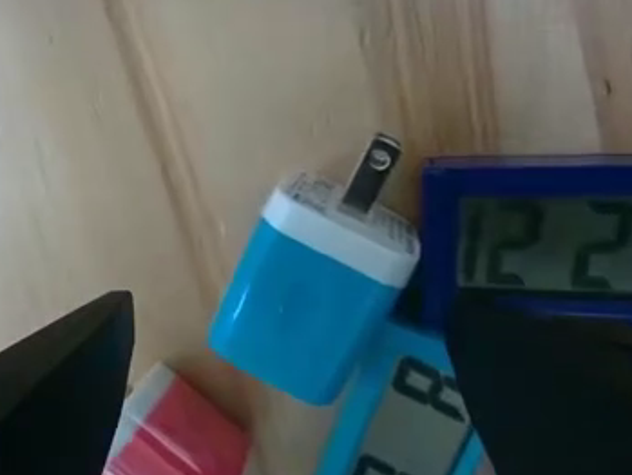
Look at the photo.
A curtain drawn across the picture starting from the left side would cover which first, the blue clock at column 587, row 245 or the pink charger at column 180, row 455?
the pink charger
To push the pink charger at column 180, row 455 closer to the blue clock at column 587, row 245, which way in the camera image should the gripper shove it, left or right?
right
